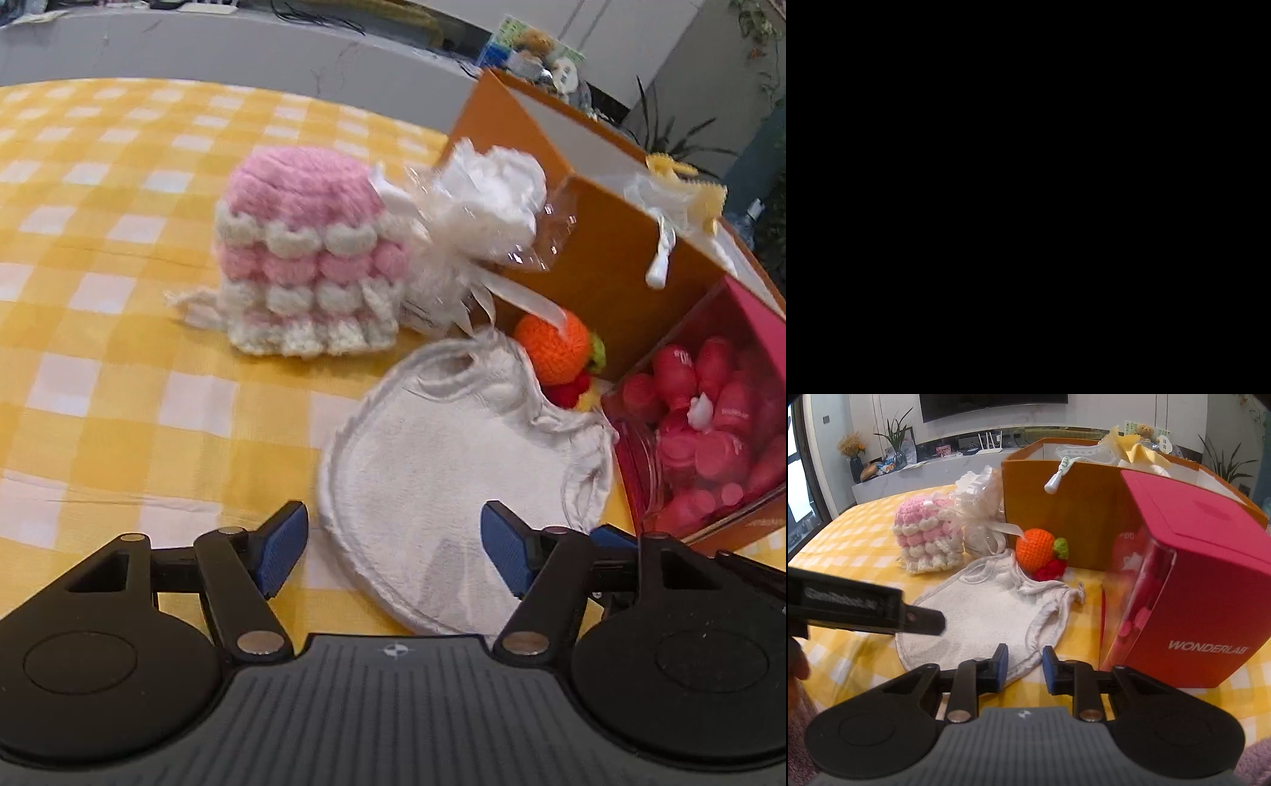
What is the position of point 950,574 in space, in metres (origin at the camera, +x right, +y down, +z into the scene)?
(-0.085, -0.025, 0.242)

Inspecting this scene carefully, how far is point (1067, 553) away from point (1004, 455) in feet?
5.15

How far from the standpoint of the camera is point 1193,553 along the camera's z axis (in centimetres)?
6.5

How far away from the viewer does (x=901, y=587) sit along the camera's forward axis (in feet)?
0.77

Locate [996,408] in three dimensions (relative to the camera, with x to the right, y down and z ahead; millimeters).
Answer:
(-245, -1499, 1315)

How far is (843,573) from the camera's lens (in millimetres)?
271

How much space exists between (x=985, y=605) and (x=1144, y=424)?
6.225ft

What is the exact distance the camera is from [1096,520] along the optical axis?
7.58 inches

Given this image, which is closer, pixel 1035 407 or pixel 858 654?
pixel 858 654

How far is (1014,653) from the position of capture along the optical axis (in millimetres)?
166

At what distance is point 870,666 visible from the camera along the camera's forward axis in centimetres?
16.1

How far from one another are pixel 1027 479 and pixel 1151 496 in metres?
0.12

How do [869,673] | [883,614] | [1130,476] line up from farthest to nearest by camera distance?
[869,673], [1130,476], [883,614]

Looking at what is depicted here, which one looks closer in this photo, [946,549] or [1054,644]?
[1054,644]

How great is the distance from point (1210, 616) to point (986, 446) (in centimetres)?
194.9

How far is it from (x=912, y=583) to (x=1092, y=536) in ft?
0.67

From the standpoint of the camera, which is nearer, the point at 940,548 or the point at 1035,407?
the point at 940,548

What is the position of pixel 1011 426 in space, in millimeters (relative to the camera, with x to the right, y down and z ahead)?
(-130, -1367, 1425)

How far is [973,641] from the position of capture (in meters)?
0.18

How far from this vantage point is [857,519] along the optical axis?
44.8 cm

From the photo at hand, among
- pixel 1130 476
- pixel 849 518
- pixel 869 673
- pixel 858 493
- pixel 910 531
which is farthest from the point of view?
pixel 858 493

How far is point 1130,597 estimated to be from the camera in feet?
0.34

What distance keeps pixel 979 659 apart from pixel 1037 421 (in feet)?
6.12
